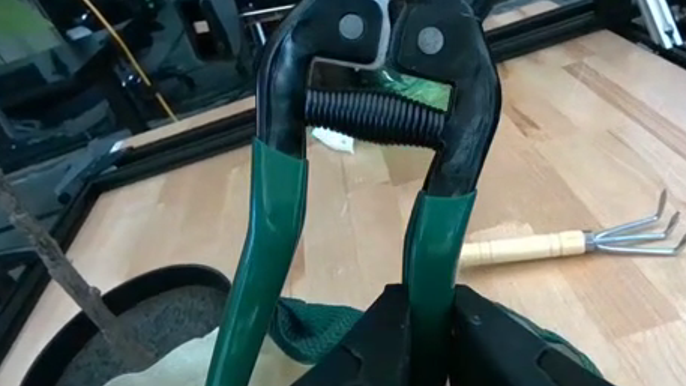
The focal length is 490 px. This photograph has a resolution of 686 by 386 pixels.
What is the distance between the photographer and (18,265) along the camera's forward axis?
55.2cm

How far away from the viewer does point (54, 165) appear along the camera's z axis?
3.37 m

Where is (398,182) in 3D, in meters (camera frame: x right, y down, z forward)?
(0.057, -0.010, 0.490)

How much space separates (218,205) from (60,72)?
1655 millimetres

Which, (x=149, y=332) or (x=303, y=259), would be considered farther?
(x=303, y=259)

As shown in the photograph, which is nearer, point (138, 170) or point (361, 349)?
point (361, 349)

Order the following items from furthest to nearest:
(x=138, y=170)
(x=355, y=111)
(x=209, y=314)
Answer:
(x=138, y=170) → (x=209, y=314) → (x=355, y=111)

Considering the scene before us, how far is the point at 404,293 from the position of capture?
9.6 centimetres

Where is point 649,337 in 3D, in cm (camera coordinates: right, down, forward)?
(18.4, 8.6, 27.3)

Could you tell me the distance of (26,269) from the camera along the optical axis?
0.54 m

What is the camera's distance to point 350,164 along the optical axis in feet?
1.80

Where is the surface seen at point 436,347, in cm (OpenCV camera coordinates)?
(1.9, 3.1, 9.4)

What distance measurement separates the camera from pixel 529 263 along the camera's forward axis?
348 millimetres

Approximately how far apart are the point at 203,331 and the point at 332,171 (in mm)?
295

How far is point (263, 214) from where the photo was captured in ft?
0.33

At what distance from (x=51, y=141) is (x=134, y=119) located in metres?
1.18

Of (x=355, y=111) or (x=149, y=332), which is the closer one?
(x=355, y=111)

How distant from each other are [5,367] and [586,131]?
0.58m

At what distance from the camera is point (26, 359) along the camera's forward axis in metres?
0.45

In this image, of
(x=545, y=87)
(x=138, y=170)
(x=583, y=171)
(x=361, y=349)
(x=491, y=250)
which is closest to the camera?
(x=361, y=349)

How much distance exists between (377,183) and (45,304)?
0.36 metres

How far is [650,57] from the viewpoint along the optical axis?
53.5 centimetres

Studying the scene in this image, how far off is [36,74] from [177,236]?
5.608 ft
